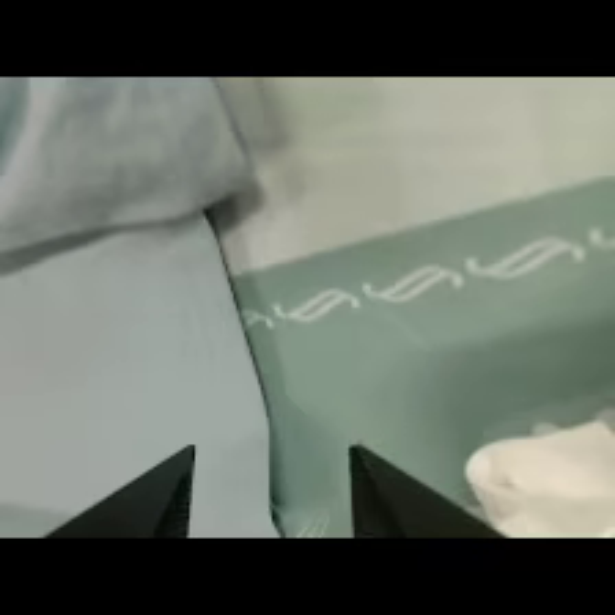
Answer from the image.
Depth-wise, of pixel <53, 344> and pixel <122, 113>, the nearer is pixel <122, 113>.
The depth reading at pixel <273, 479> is 27.7 cm.
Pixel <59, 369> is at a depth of 31.0 cm.
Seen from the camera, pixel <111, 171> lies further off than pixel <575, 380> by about 5.3 cm.
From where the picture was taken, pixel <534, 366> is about 21.5 cm away.
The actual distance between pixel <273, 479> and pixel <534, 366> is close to 12.0 cm.
